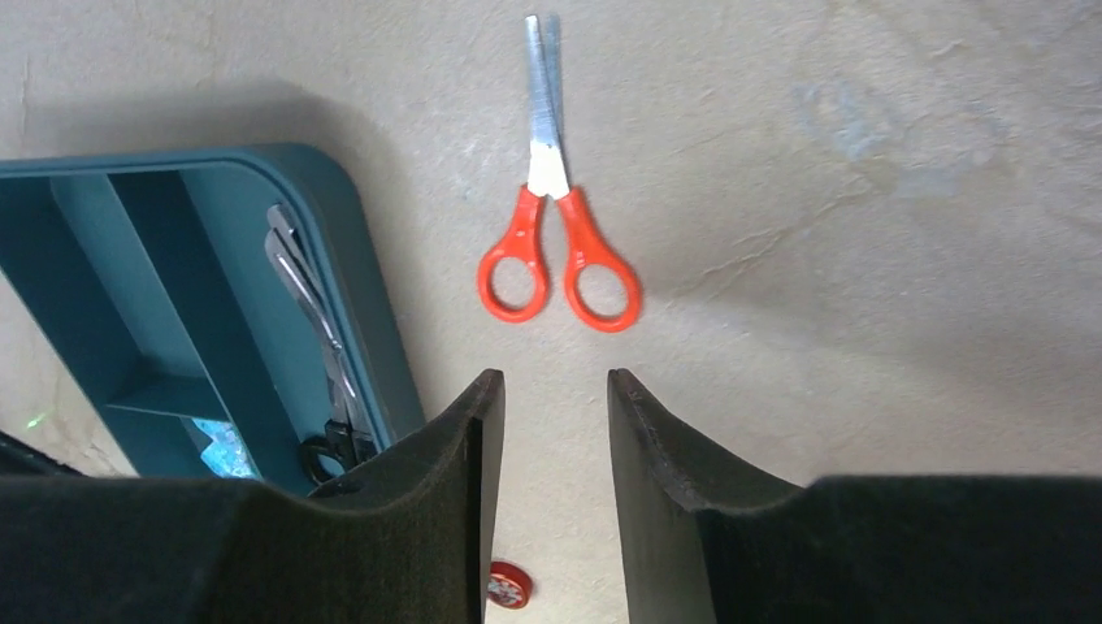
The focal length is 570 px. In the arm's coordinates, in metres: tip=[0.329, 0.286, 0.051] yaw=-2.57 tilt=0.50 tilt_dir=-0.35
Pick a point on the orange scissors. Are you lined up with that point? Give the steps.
Orange scissors: at (549, 182)
Going straight down, the gripper lands at: (592, 315)
Offset right in the image ≈ -0.013 m
Offset up in the image ≈ 0.042 m
Image right, in the arm's axes = (cos(yaw), sin(yaw)) = (cos(-2.57), sin(-2.57)) = (-0.841, -0.541)
Image up, in the arm's axes = (-sin(yaw), cos(yaw)) = (0.541, -0.841)
Move = offset right × image right + offset up × image up = -0.013 × (-0.841, -0.541) + 0.042 × (0.541, -0.841) = (0.034, -0.028) m
New position = tip + move = (0.329, 0.286) + (0.034, -0.028) = (0.363, 0.258) m
Length of the move = √(0.034² + (-0.028)²) = 0.044 m
Lined up (within 0.02 m)? 0.044 ≥ 0.02, so no
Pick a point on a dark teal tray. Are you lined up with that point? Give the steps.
Dark teal tray: at (166, 376)
Going straight down, the gripper lands at: (592, 315)
Offset right in the image ≈ -0.206 m
Offset up in the image ≈ -0.065 m
Image right, in the arm's axes = (cos(yaw), sin(yaw)) = (cos(-2.57), sin(-2.57)) = (-0.841, -0.541)
Image up, in the arm's axes = (-sin(yaw), cos(yaw)) = (0.541, -0.841)
Move = offset right × image right + offset up × image up = -0.206 × (-0.841, -0.541) + (-0.065) × (0.541, -0.841) = (0.138, 0.166) m
New position = tip + move = (0.329, 0.286) + (0.138, 0.166) = (0.467, 0.452) m
Length of the move = √(0.138² + 0.166²) = 0.216 m
Lined up (within 0.02 m)? 0.216 ≥ 0.02, so no
